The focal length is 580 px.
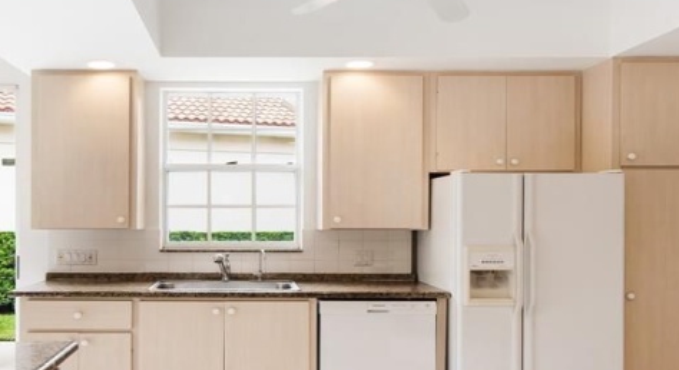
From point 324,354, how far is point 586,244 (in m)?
1.49

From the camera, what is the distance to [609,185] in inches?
131

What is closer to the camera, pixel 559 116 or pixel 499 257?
pixel 499 257

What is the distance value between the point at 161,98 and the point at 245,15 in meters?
0.90

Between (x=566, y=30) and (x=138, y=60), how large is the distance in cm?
243

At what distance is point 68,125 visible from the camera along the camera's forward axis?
3.31m

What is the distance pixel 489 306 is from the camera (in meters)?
3.20

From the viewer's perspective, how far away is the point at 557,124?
3.78 metres

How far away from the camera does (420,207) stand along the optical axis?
3.64m

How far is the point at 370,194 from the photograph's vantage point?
11.8 feet

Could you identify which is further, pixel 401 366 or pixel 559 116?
pixel 559 116

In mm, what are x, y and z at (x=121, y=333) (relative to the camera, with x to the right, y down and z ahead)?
(-1228, 832, 3052)

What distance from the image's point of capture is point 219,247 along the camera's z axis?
3838 millimetres

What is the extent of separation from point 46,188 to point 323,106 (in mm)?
1755

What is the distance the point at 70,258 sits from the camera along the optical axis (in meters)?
3.61

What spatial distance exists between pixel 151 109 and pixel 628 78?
9.30 feet

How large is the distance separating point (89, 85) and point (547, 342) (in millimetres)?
2956

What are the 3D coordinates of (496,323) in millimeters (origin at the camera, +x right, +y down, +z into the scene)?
(797, 737, 3201)

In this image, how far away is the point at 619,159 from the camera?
11.6 ft

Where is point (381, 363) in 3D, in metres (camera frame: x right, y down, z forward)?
(0.21, 0.99, 3.22)
